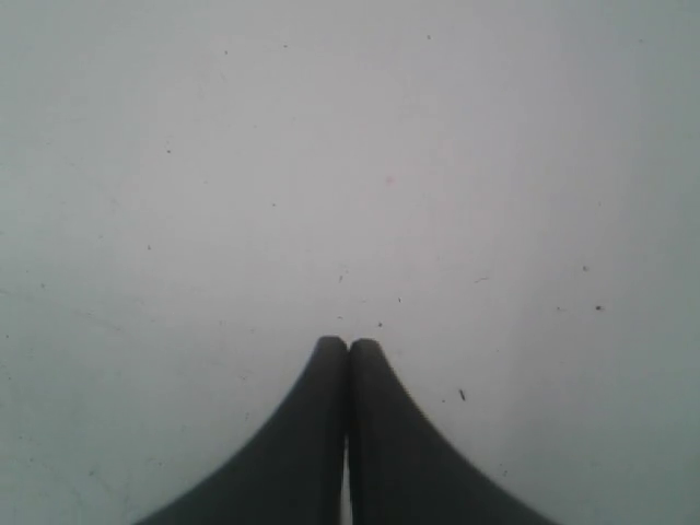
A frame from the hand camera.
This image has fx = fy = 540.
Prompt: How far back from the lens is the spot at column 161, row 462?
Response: 23.2 cm.

